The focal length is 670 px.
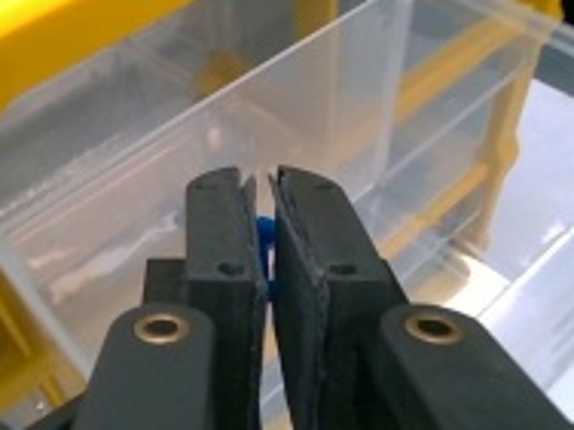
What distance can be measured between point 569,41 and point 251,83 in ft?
0.22

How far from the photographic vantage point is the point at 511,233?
18.18 inches

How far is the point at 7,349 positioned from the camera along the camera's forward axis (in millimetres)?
176

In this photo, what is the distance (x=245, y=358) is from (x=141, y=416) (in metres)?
0.02

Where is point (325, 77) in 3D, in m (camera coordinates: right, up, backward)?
(0.009, 0.033, -0.163)

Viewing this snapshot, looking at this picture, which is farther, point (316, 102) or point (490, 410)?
point (316, 102)

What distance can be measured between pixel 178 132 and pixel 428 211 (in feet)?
0.70

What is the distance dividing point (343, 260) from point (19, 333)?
4.75 inches

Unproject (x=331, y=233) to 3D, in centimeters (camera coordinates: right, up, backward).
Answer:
(0.5, -0.2, -9.0)

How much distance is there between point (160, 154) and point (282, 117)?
0.04 m

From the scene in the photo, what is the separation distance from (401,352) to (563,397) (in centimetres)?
37.3

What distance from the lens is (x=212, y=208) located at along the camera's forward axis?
94 millimetres

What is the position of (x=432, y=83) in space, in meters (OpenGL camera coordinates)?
(0.037, 0.034, -0.178)

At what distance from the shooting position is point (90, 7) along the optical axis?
128 millimetres

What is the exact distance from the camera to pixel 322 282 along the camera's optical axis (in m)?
0.08

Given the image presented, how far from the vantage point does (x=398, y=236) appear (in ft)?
1.05

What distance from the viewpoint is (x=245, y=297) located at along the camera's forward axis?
79 millimetres

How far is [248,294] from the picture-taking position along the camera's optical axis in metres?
0.08

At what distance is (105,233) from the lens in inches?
5.55
